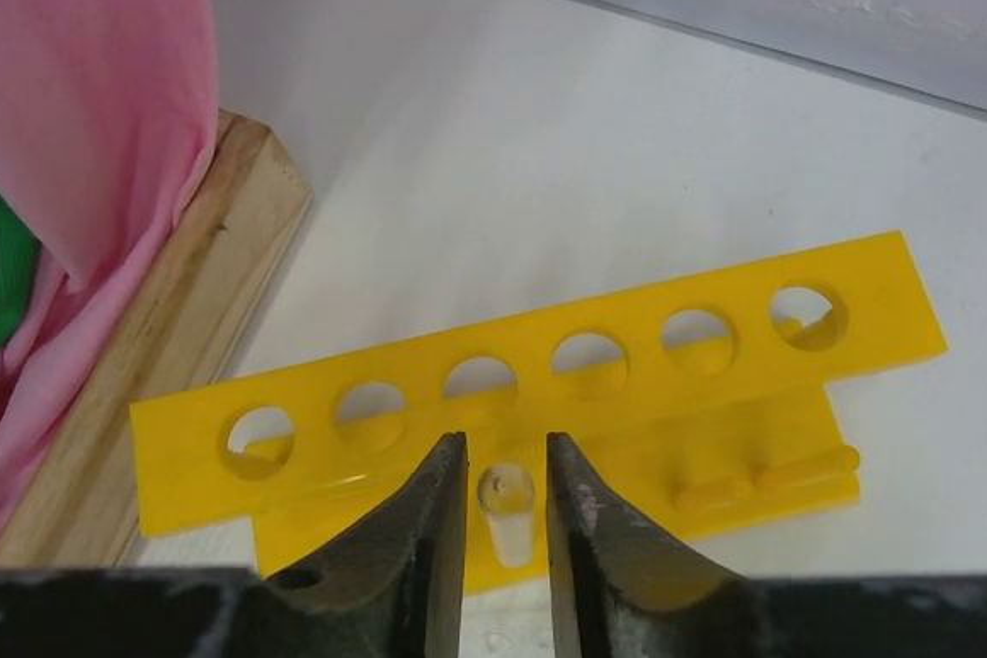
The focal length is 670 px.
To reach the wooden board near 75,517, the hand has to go left.
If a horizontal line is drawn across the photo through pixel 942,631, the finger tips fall above it.
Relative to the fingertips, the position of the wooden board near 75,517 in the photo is lower.
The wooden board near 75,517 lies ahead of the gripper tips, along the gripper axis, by 2.4 cm.
